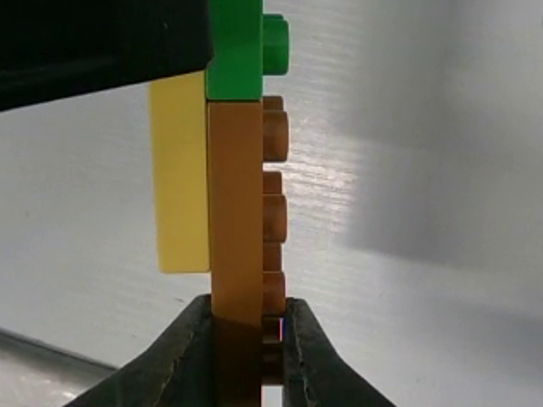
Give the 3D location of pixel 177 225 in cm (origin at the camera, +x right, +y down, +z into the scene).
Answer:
(-1.7, 0.4, 12.3)

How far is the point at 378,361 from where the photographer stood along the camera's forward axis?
0.211m

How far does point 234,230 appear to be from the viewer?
0.124 meters

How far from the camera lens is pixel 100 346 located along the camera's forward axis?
253 millimetres

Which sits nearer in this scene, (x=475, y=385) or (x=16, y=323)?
(x=475, y=385)

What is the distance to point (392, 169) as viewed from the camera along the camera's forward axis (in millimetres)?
197

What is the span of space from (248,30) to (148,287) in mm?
145

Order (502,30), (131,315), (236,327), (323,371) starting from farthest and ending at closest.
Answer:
(131,315), (502,30), (236,327), (323,371)

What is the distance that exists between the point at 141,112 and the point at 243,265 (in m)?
0.113

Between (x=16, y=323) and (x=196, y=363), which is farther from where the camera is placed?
(x=16, y=323)

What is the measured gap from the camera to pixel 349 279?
20.9 centimetres

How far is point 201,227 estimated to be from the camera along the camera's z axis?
4.86 inches

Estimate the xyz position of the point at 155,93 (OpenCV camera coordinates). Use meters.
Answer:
(-0.020, -0.019, 0.116)

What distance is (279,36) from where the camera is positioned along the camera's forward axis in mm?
116

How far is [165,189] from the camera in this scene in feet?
0.397

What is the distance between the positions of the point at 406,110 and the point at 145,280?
0.109m

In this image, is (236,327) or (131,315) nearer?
(236,327)

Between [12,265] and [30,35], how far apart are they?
196 millimetres

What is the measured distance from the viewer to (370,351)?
21.1 centimetres

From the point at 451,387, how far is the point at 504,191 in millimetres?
63

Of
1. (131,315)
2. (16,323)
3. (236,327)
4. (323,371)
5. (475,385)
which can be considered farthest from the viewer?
(16,323)

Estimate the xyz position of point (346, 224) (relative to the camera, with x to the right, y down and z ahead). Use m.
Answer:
(0.023, 0.006, 0.206)

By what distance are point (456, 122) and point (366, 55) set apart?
3.2 centimetres
